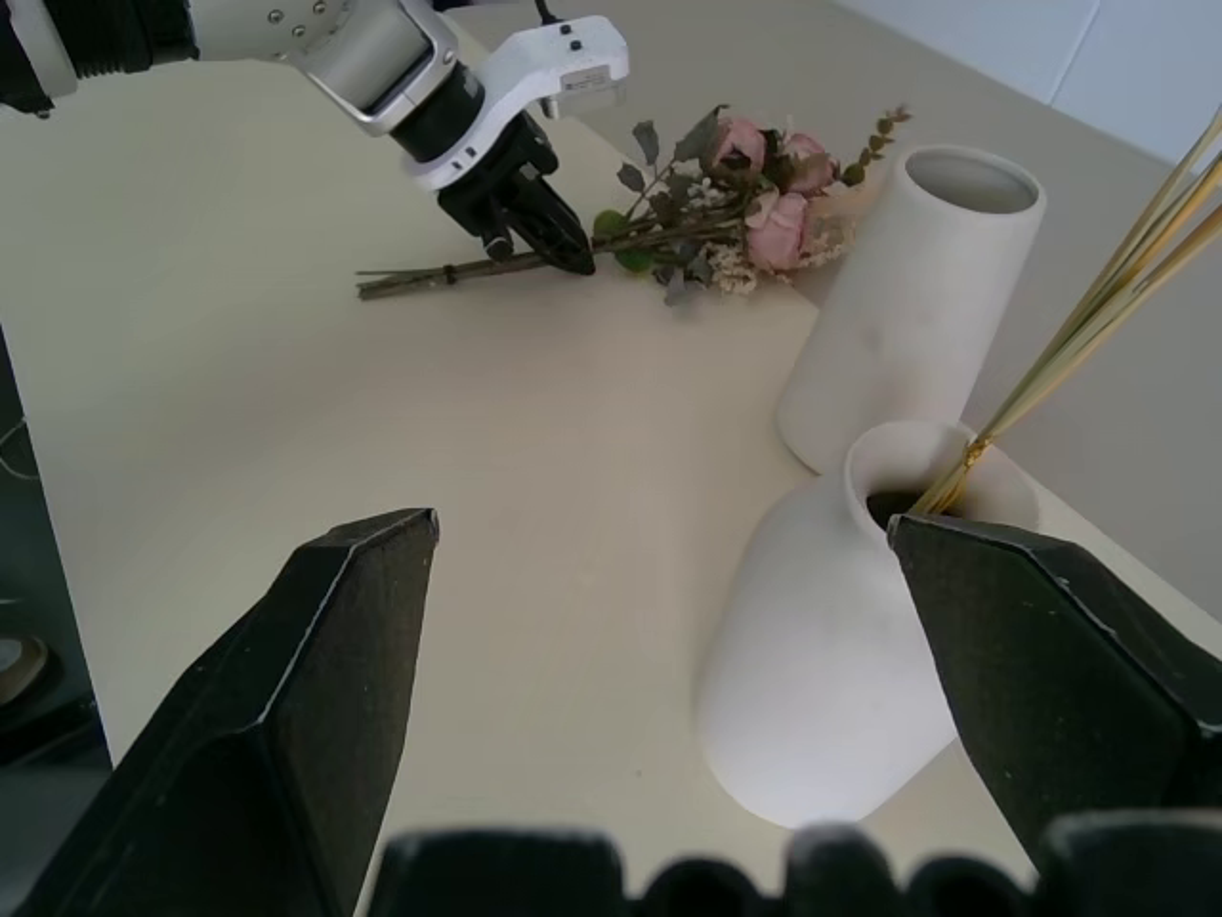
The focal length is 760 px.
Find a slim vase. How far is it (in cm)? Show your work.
Location: (898, 344)
Endpoints: (835, 280), (987, 349)
Span in the image = √((987 − 835)² + (349 − 280)²) = 167 px
Real span ≈ 7.2 cm
Depth = focal length × real span / span in the image = 760 × 7.2 / 167 = 32.8 cm
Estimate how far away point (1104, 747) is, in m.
0.065
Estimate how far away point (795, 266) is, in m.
0.461
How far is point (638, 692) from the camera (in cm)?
29.3
